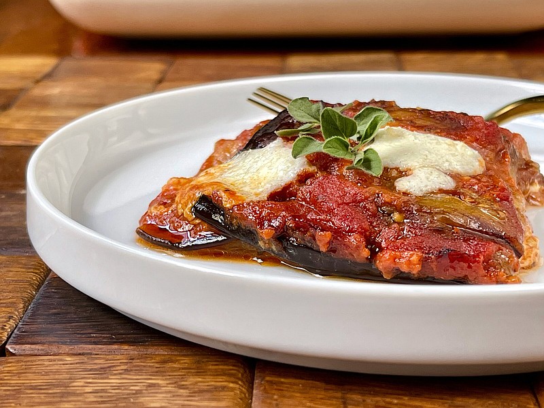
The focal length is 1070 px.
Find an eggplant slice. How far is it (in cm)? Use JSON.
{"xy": [300, 250], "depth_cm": 38.4}
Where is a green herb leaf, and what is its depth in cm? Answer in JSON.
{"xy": [298, 130], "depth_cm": 41.3}
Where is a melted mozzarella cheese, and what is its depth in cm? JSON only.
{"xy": [426, 159], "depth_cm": 39.5}
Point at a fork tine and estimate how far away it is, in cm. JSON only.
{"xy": [269, 100], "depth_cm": 51.1}
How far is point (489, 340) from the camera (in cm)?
32.5
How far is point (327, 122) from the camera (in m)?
0.398
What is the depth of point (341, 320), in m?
0.328
